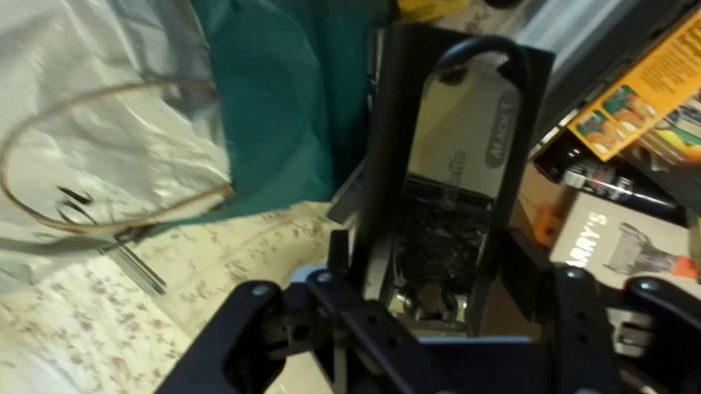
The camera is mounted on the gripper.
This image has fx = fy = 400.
**Question:** So how far away from us is the teal bag near (274, 120) in this picture? I need it in inches. A rough figure will do. Reply in plain English.
**Answer:** 10 inches, roughly.

**Question:** Farther one, the black package near (465, 131) or the surface at (231, 232)? Reply in plain English.
**Answer:** The surface at (231, 232) sits farther back.

**Question:** What's the front-to-back distance from the surface at (418, 322) to the surface at (66, 132), relative to the camera? I need it in inches. A rough figure will do. Reply in plain English.
**Answer:** It's 3 inches deeper.

**Question:** Work out how far the surface at (647, 311) is from the camera's viewpoint. I need it in inches. A rough figure will do. Reply in plain English.
**Answer:** Approximately 4 inches.

**Question:** Range to the surface at (214, 344)? I need it in inches. A rough figure will do. Reply in plain English.
**Answer:** 4 inches.

